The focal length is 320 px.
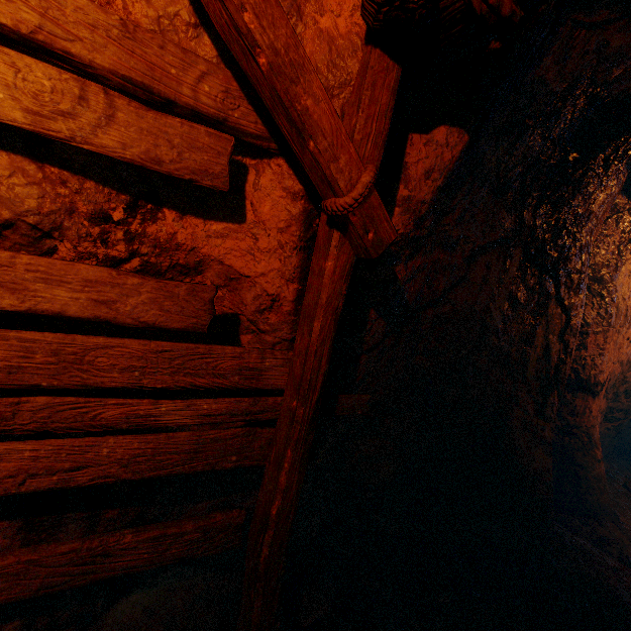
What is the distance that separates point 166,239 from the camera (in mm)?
1780

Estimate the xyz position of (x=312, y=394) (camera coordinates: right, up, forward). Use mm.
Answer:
(-17, -417, 1708)

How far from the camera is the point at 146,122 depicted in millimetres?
1352

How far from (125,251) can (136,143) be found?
1.89 feet

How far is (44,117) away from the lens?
120cm

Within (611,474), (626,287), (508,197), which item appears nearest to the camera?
(508,197)

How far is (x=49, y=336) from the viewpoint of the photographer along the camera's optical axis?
53.2 inches

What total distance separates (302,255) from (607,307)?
16.0ft

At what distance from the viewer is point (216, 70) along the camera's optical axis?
1.44 m

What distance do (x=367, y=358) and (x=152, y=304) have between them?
171 cm

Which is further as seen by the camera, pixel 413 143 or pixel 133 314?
pixel 413 143

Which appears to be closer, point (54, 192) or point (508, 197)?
point (54, 192)

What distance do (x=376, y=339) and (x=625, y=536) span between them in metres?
4.66

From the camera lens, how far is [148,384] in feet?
5.16

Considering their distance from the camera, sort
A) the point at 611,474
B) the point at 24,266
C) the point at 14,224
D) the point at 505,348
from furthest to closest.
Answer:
the point at 611,474 > the point at 505,348 > the point at 14,224 > the point at 24,266

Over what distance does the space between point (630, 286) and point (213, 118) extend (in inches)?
236

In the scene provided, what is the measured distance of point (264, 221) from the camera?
1.84 m

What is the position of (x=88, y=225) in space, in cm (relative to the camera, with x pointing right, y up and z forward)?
(-109, 43, 155)

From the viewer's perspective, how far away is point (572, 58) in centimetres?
227

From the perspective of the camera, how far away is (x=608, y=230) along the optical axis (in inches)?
177

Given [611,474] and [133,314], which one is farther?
[611,474]

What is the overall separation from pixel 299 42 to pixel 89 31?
795 mm

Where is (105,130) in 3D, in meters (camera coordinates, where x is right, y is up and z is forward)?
(-0.84, 0.74, 1.29)
